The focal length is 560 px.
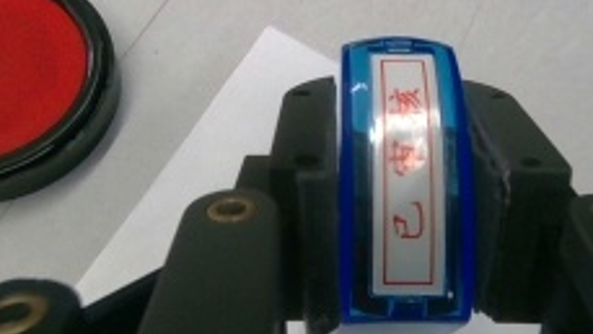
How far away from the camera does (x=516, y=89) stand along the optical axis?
18.4 centimetres

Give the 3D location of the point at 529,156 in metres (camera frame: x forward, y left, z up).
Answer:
(0.080, -0.035, 0.002)

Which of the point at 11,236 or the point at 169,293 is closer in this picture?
the point at 169,293

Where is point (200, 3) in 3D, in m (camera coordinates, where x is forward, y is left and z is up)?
(0.185, 0.030, 0.052)

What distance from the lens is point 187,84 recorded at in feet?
0.570

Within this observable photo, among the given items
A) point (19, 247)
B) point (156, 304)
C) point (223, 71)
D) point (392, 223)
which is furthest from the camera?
point (223, 71)

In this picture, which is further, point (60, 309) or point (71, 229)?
point (71, 229)

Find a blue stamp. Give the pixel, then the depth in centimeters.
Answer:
(402, 192), 8.4 centimeters

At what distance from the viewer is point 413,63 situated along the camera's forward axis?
0.092 meters

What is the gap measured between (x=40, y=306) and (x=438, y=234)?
0.053 metres

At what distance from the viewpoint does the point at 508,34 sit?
193mm

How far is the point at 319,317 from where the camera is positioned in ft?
0.285

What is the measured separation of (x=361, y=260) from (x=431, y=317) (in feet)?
0.048

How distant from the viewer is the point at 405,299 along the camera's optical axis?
0.278 ft

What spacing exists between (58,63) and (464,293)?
12.6 centimetres

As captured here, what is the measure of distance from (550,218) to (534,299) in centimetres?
1.4

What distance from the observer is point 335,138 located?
3.59 inches

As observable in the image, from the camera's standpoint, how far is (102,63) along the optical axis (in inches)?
6.31
